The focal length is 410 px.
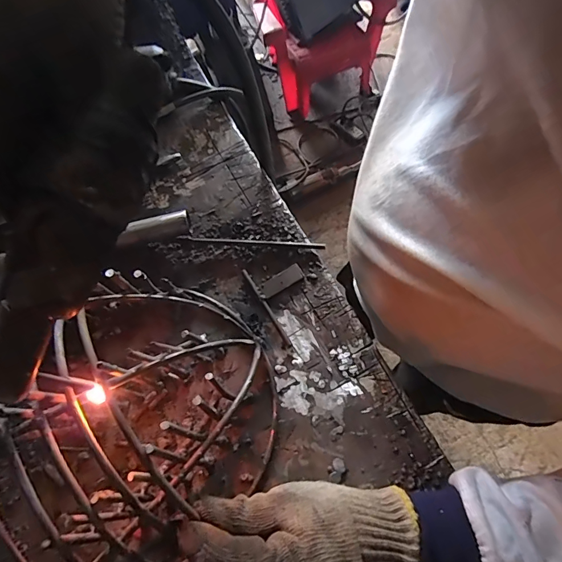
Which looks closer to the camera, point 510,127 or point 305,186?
point 510,127

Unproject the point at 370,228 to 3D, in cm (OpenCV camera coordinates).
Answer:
(7.1, -4.2, 32.8)

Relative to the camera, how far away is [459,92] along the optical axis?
26.4 cm

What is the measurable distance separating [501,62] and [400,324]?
0.205 m

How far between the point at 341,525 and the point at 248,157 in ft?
1.158

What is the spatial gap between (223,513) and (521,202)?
25.6 centimetres

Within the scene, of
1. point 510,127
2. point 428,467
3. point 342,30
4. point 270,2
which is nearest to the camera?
point 510,127

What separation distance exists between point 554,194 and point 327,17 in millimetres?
1466

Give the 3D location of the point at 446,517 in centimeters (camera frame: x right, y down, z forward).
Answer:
(9.9, 14.2, 24.7)

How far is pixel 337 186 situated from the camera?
143.1cm

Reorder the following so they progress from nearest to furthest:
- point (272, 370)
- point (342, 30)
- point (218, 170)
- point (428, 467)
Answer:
point (428, 467) → point (272, 370) → point (218, 170) → point (342, 30)

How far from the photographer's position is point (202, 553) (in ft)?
0.769

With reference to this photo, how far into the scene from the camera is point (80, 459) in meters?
0.341

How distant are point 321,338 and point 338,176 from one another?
3.806 feet

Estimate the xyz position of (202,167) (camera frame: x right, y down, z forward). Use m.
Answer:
(-0.085, -0.123, 0.448)

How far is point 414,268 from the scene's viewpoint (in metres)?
0.287

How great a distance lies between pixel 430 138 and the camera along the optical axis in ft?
0.908

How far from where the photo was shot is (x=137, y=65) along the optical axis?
175 millimetres

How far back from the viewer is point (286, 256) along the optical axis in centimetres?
39.3

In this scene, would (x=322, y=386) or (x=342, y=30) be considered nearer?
(x=322, y=386)

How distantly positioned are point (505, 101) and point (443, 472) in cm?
25.6

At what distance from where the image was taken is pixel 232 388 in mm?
355
